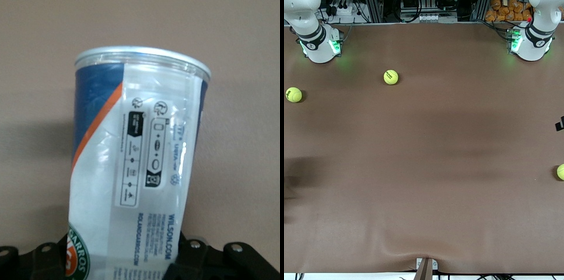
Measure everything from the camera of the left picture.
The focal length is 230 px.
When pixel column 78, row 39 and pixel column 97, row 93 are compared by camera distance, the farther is pixel column 78, row 39.
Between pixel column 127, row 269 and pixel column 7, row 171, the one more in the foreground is pixel column 127, row 269.
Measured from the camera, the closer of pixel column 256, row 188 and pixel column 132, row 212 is pixel column 132, row 212.
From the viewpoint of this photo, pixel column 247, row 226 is 18.1 centimeters away.
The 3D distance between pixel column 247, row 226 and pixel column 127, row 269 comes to 12.5 centimeters.
